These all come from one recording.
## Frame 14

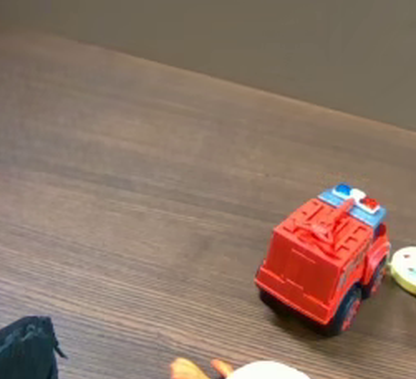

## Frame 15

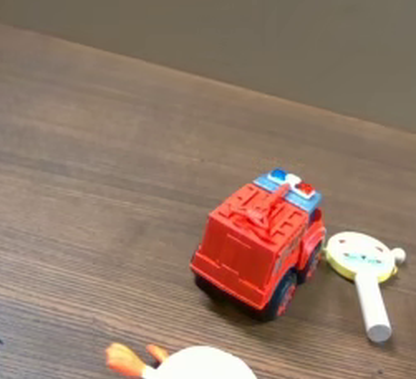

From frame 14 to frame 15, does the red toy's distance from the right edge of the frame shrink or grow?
grow
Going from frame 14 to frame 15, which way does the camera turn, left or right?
right
